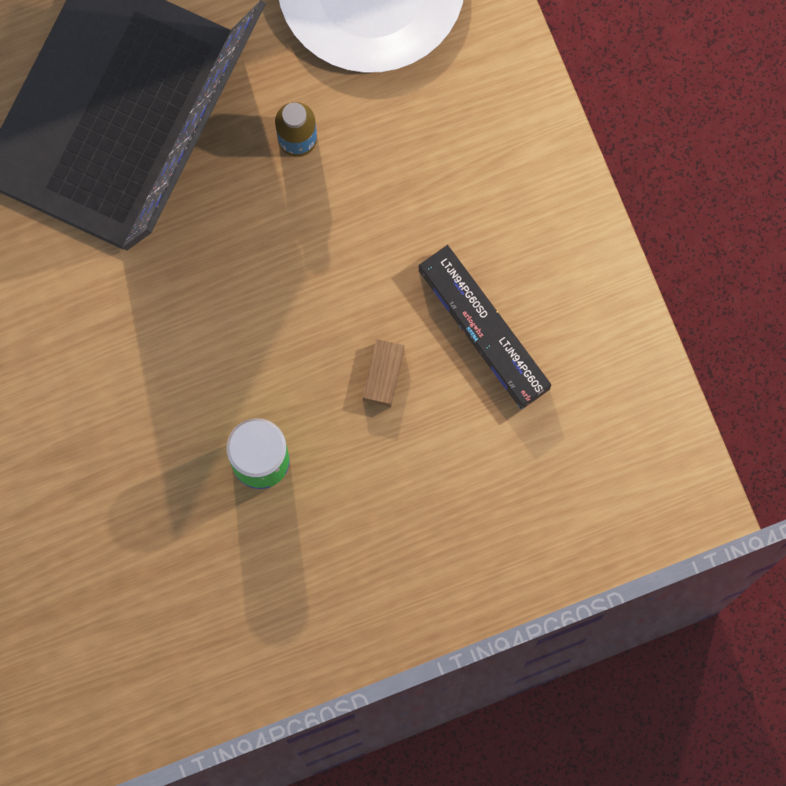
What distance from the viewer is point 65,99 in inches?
140.53

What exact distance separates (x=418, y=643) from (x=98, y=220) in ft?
2.245

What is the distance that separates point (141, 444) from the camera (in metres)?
3.500

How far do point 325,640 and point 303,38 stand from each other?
78.4 centimetres

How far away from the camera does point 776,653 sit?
4.162 m

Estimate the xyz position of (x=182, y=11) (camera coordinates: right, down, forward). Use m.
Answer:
(-0.276, -0.500, 3.590)

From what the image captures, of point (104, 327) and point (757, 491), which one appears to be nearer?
point (104, 327)

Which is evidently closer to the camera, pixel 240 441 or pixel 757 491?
pixel 240 441

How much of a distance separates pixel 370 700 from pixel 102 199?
2.701 ft

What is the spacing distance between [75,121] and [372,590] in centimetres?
72.4

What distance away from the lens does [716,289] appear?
426.3 centimetres

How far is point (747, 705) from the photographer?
4148mm

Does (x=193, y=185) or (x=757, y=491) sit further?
(x=757, y=491)

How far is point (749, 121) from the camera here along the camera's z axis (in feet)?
14.142

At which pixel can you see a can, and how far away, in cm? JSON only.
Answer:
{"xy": [258, 453], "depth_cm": 338.7}

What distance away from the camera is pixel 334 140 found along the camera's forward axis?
11.716 ft

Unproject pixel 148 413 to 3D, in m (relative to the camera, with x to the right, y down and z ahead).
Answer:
(-0.314, 0.027, 3.507)

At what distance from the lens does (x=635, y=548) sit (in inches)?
136.81

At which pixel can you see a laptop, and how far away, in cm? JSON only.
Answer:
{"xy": [115, 112], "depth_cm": 356.6}
